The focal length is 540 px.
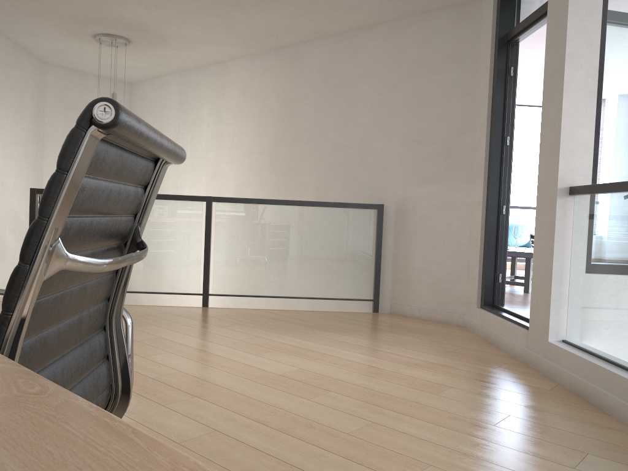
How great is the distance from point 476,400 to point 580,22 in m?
2.18

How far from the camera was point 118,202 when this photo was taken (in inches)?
35.4

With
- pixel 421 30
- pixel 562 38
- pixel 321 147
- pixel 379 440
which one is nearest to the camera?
pixel 379 440

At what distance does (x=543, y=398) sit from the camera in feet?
8.98

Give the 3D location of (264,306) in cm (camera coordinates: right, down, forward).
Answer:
(-57, 81, 615)

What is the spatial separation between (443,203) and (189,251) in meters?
2.29

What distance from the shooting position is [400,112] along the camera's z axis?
4.97 meters

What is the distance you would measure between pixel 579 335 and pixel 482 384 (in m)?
0.62

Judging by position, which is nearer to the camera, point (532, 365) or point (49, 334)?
point (49, 334)

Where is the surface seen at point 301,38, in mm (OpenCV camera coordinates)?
(-130, -2043, 5636)

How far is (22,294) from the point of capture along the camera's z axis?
625 mm

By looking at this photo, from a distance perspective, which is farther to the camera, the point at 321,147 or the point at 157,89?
the point at 157,89

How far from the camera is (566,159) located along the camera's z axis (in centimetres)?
312

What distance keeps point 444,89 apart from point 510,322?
209cm

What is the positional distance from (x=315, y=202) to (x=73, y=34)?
330 centimetres

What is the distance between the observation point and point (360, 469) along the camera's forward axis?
1.87 metres

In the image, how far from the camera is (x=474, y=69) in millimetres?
4499

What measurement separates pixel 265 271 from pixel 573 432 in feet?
10.2

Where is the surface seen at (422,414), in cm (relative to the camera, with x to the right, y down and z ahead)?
(48, 80, 243)

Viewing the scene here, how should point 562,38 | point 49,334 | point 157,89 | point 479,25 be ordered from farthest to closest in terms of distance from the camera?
point 157,89, point 479,25, point 562,38, point 49,334

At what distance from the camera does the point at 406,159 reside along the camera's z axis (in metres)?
4.92

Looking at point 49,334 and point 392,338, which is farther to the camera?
point 392,338

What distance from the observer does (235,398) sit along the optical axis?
2527 millimetres
